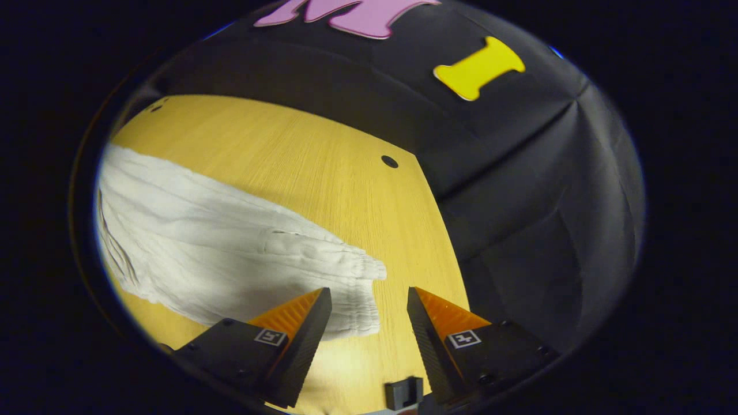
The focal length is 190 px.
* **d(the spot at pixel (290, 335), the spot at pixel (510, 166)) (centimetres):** 76.5
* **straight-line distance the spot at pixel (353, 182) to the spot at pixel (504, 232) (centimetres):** 58.2
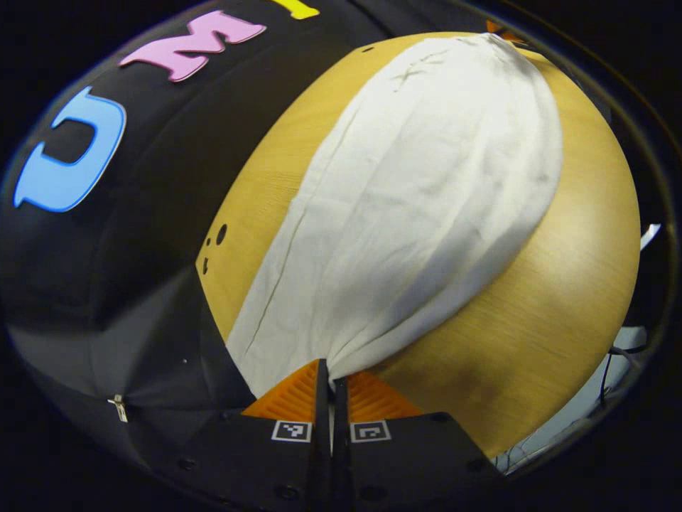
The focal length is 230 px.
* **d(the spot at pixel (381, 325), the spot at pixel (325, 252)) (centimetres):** 10.9
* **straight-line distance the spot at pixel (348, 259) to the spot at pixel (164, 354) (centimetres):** 59.0
